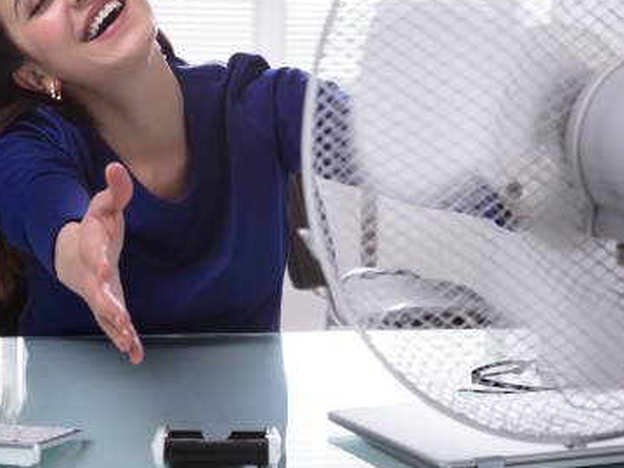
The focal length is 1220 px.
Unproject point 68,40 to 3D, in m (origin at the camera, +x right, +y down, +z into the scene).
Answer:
(-0.38, -0.30, 1.87)

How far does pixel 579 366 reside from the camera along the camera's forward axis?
820mm

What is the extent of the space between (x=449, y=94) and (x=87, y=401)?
579mm

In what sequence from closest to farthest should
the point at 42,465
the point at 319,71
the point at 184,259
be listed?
the point at 319,71 < the point at 42,465 < the point at 184,259

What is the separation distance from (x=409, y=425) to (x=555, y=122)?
1.22ft

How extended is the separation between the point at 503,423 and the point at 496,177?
163mm

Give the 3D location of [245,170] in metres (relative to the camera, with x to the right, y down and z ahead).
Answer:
(-0.11, -0.10, 1.93)

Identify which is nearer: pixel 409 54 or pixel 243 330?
pixel 409 54

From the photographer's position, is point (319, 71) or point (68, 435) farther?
point (68, 435)

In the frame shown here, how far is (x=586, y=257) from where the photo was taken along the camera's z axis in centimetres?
81

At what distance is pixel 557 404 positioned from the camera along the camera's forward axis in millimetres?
841

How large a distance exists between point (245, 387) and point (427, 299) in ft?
1.52

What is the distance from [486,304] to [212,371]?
58 cm

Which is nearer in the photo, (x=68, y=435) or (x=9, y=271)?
(x=68, y=435)

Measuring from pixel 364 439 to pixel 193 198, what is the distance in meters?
0.88

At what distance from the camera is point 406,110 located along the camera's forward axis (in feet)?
2.55

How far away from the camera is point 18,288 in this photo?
77.6 inches

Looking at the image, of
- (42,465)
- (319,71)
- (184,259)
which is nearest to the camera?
(319,71)

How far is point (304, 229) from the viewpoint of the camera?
2122mm

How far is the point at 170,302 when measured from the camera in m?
1.87

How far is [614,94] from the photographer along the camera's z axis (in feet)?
2.42

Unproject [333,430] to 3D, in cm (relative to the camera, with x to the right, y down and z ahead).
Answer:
(2, 17, 110)

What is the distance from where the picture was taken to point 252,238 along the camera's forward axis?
1.93 meters
